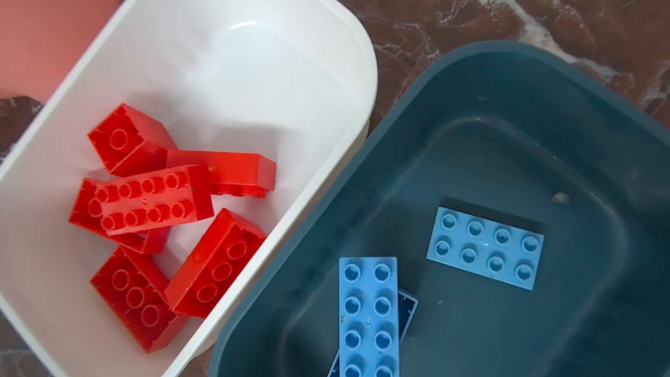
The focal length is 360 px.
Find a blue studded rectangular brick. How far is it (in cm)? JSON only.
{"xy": [476, 245], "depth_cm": 21.7}
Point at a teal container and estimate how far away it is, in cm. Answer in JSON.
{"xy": [508, 139], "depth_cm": 22.8}
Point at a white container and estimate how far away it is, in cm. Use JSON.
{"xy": [226, 49], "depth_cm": 26.9}
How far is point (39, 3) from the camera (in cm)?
21.1
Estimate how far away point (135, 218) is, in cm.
21.5
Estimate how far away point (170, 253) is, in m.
0.26
